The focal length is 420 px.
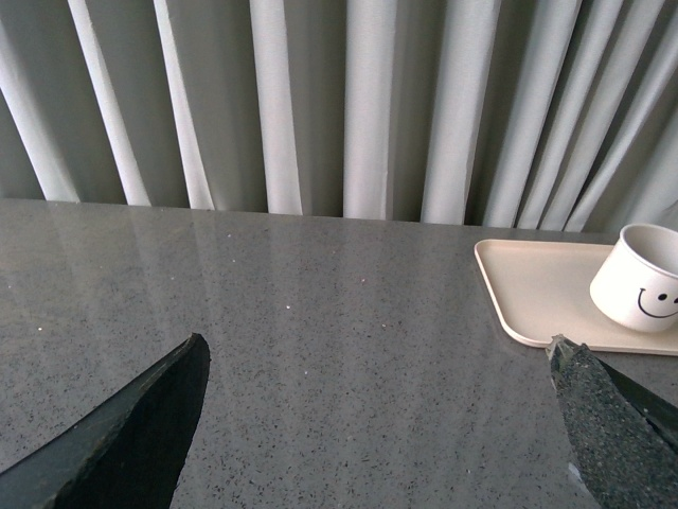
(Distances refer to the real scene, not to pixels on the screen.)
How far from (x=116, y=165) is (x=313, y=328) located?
1.666 ft

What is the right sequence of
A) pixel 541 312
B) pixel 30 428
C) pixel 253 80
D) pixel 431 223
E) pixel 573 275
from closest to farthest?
pixel 30 428 < pixel 541 312 < pixel 573 275 < pixel 253 80 < pixel 431 223

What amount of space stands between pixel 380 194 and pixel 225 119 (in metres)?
0.270

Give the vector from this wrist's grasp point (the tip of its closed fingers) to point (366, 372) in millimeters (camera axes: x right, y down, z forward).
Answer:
(18, 88, 310)

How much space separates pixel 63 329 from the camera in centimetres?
46.3

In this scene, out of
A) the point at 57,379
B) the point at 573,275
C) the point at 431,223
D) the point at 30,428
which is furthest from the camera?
the point at 431,223

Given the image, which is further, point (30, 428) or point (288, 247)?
point (288, 247)

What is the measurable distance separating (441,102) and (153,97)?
1.427ft

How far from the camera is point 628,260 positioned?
41.5cm

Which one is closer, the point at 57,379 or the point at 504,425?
the point at 504,425

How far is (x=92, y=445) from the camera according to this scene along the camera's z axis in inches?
2.51

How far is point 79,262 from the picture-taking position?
0.583 metres

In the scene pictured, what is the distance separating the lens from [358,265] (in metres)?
0.580

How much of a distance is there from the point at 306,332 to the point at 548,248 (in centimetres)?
39.1

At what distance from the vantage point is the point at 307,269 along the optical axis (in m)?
0.570

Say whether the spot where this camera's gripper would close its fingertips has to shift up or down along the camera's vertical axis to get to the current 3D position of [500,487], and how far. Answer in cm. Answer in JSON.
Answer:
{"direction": "down", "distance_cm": 14.8}

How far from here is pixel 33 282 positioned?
0.539 m

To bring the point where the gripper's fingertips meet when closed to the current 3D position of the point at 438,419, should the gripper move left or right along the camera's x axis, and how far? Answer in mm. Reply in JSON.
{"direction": "right", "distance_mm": 78}

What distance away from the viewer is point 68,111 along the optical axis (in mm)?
678

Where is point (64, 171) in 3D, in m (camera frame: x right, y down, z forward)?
(-0.465, -0.151, 0.710)

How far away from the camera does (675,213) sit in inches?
25.69

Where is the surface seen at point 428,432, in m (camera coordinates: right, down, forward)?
(0.076, 0.144, 0.354)

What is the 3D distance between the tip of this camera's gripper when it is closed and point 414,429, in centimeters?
28.7

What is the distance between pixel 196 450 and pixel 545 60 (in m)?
0.596

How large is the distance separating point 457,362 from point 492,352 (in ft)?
0.139

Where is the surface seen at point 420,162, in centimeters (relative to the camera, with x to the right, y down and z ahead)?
(13.1, -15.7, 67.8)

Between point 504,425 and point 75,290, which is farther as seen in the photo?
point 75,290
